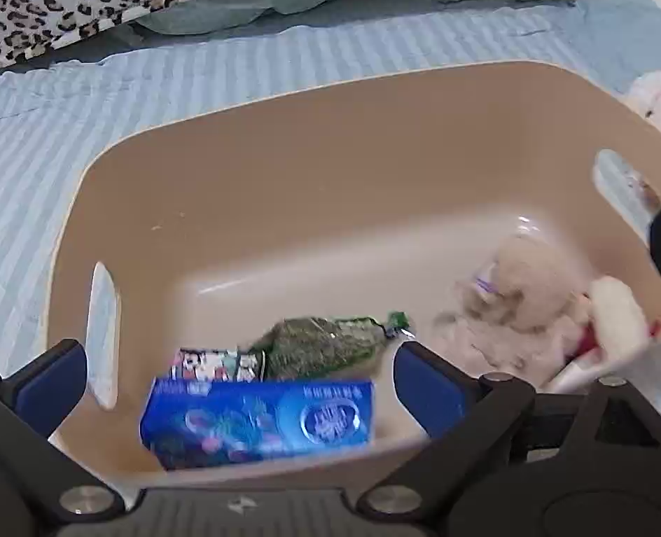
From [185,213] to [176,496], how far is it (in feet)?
0.85

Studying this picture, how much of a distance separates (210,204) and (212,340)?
8.2 centimetres

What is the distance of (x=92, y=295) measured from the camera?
0.797 feet

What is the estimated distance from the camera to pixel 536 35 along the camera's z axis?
58.0 centimetres

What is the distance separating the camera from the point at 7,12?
526mm

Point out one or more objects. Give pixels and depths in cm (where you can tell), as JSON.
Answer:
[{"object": "small patterned pack", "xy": [217, 365]}, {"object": "blue box", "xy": [259, 421]}, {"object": "beige plastic basket", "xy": [241, 103]}, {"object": "beige plush toy", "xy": [529, 285], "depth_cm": 22.6}, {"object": "green wrapped packet", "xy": [325, 344], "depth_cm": 26.7}]

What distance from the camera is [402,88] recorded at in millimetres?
293

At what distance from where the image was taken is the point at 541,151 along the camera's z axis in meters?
0.32

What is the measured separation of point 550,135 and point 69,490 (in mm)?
329

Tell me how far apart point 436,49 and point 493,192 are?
11.04 inches

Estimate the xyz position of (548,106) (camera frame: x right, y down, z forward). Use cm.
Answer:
(14.2, -9.8, 30.2)

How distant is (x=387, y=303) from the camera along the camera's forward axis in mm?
317

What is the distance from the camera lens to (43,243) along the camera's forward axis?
35.8 cm

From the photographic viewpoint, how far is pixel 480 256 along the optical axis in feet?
1.10

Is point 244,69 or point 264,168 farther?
point 244,69

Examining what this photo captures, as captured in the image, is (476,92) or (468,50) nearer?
(476,92)

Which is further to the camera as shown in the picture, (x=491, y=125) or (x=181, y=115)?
(x=181, y=115)

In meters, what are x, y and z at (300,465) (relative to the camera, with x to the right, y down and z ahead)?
(-0.006, 0.053, 0.132)
